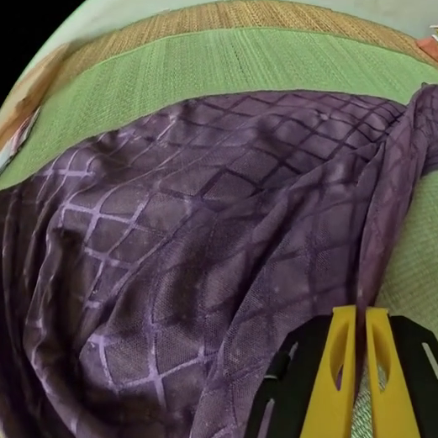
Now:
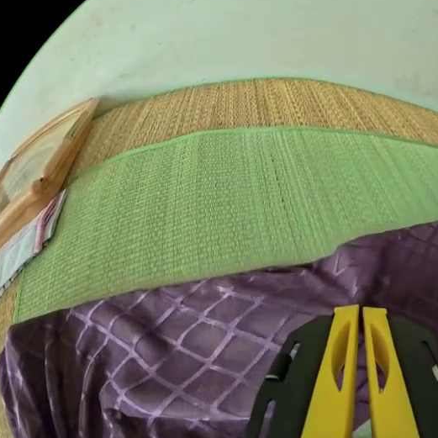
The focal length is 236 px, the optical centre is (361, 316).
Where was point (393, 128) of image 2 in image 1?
[349, 33]
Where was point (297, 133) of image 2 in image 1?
[257, 31]
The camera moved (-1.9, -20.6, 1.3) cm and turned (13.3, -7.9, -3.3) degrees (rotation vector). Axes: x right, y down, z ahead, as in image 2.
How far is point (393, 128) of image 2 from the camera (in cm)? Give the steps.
In image 1: (349, 33)
Lens distortion: too large to triangulate
Depth by eye ≈ 60.0 cm
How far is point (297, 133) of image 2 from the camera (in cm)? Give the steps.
In image 1: (257, 31)
Lens distortion: too large to triangulate
Depth by eye ≈ 44.4 cm
